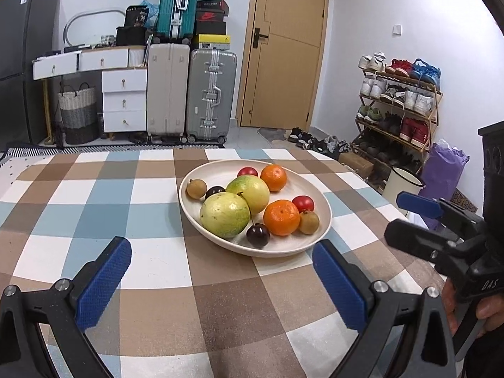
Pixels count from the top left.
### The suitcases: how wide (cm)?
about 35.2 centimeters

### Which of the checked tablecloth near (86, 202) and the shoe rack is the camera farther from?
the shoe rack

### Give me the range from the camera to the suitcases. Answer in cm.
about 150.1 centimeters

